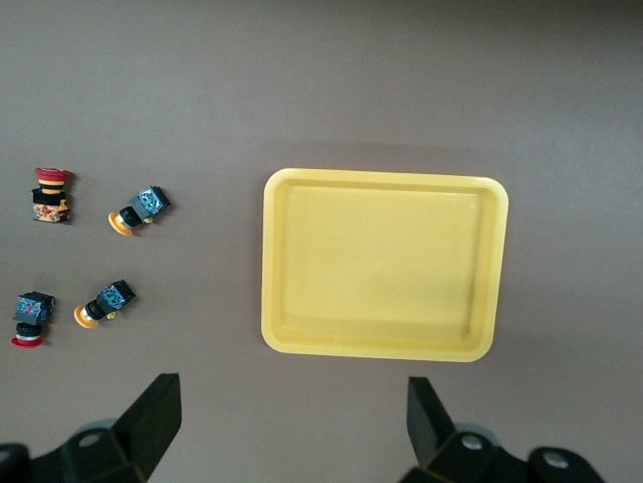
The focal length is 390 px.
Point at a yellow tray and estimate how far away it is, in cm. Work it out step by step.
Position in the image: (387, 177)
Endpoints: (261, 259), (501, 271)
Apparent size = sqrt((501 - 261)^2 + (271 - 259)^2) = 240 px
Actual size ≈ 33.4 cm
Depth = focal length * actual size / apparent size = 390 * 33.4 / 240 = 54.3 cm
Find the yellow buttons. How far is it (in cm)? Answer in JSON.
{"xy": [102, 301], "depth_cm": 56.3}
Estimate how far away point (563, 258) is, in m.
0.562
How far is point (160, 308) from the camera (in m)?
0.595
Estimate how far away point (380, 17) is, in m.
0.522
